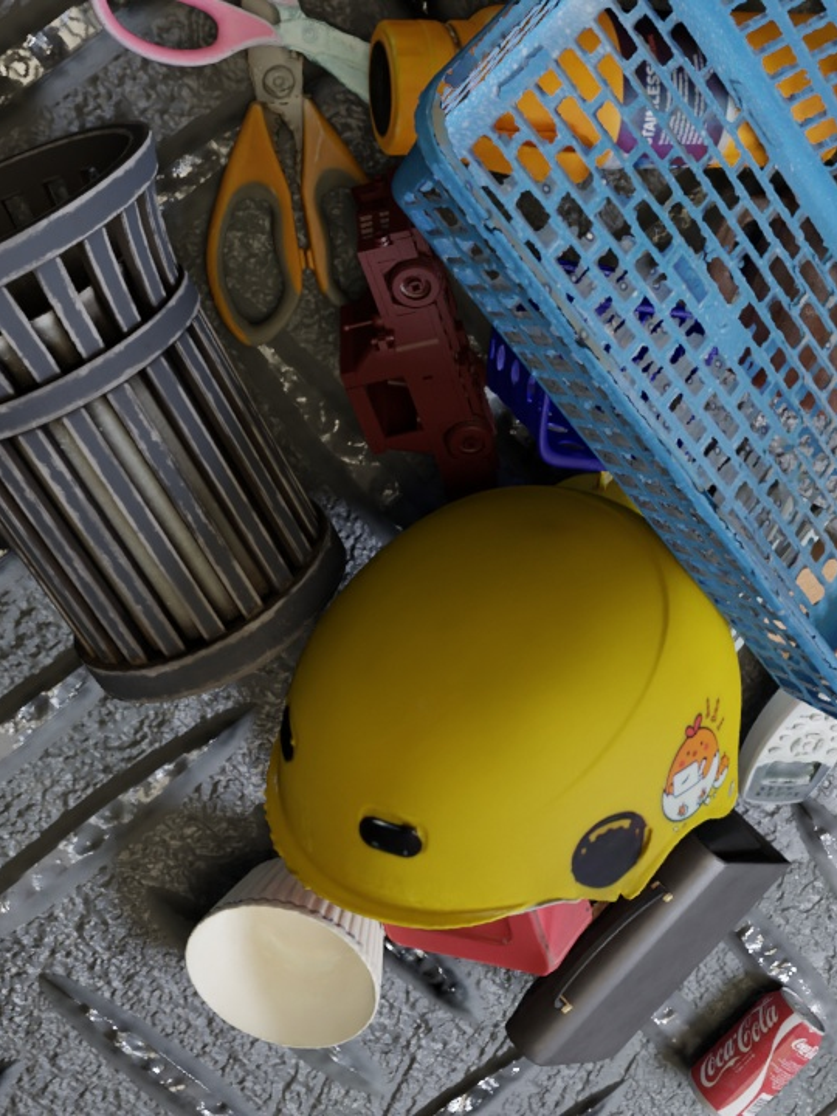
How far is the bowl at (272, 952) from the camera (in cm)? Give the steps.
Edge pixels: (209, 912), (372, 1020)
Real size ≈ 11.6 cm
Apparent size = √((372 - 209)² + (1020 - 912)²) = 196 px
Focal length ≈ 1420 px
Distance from the camera = focal length × real size / apparent size = 1420 × 11.6 / 196 = 84.0 cm
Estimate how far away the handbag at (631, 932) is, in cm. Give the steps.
Edge pixels: (755, 830), (532, 1063)
Real size ≈ 19.3 cm
Apparent size = √((755 - 532)² + (1063 - 830)²) = 323 px
Distance from the camera = focal length × real size / apparent size = 1420 × 19.3 / 323 = 84.8 cm
